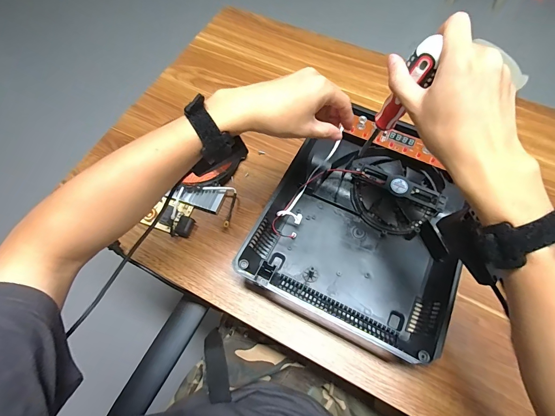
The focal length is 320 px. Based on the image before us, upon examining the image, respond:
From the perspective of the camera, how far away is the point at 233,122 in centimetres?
31.3

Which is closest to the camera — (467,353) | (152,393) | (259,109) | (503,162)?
(503,162)

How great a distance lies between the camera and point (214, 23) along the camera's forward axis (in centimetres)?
70.8

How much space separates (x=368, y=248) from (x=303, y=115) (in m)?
0.231

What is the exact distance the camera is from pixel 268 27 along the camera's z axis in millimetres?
701

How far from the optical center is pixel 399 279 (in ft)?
1.465

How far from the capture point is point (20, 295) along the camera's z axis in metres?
0.258

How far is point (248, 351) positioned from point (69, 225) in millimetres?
368

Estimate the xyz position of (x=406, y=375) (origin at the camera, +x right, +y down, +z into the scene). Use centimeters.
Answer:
(16.7, 21.7, 41.0)

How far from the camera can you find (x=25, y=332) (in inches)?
9.63

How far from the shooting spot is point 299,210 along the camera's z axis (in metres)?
0.491

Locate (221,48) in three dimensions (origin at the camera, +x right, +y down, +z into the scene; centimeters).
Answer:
(-12.2, -34.4, 68.3)

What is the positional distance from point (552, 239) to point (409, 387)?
0.891ft

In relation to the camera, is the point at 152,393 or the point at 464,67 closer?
the point at 464,67

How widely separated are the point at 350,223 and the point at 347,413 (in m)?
0.312

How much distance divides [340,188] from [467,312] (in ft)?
0.823

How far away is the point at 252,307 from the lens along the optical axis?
453 mm

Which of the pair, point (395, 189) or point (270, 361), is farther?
point (270, 361)

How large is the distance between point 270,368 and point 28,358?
1.178 ft

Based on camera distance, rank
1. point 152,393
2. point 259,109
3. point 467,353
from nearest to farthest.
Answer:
1. point 259,109
2. point 467,353
3. point 152,393

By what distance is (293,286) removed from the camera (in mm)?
442

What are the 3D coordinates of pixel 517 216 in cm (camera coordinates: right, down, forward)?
(18.0, 0.6, 23.7)

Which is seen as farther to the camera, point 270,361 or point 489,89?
point 270,361
